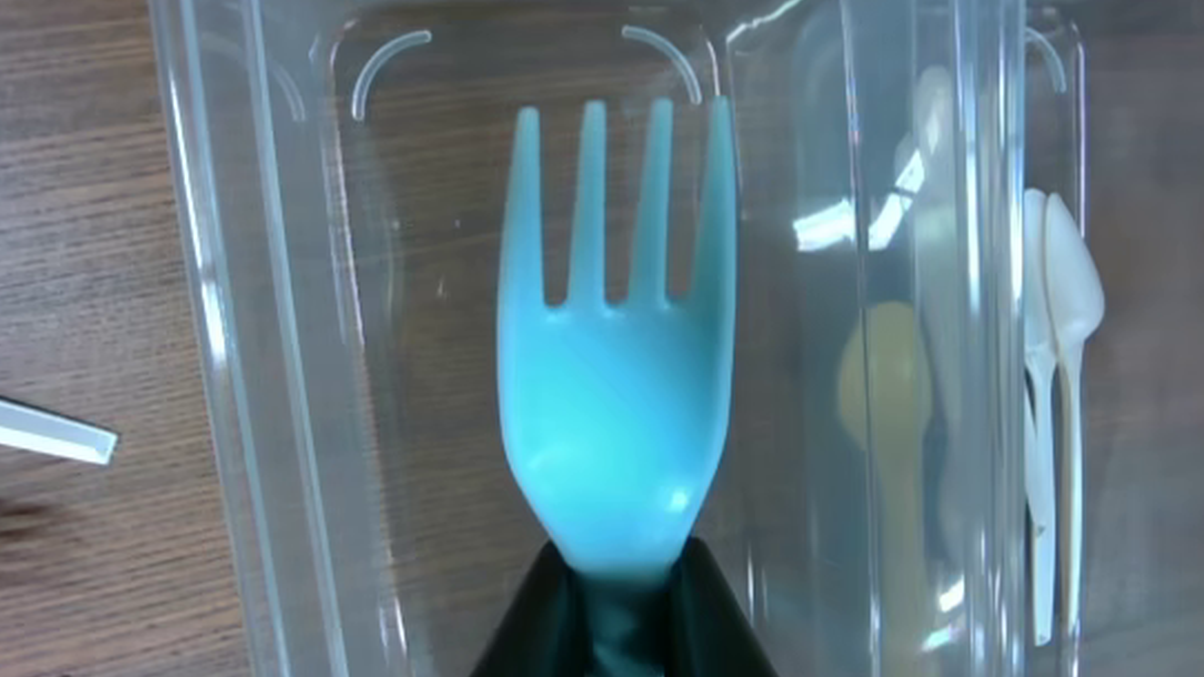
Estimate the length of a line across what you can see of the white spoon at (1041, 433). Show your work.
Actual size ≈ 17.1 cm
Edges: (1037, 191), (1045, 642)
Size in pixels = √((1045 - 1037)² + (642 - 191)²) = 451 px
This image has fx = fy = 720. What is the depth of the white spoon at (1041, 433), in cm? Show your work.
Depth = focal length × actual size / size in pixels = 720 × 17.1 / 451 = 27.3 cm
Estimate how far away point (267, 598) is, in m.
0.206
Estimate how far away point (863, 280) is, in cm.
23.9
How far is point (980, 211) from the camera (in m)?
0.244
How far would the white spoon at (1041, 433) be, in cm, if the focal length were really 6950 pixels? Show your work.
Depth = focal length × actual size / size in pixels = 6950 × 17.1 / 451 = 263.5 cm
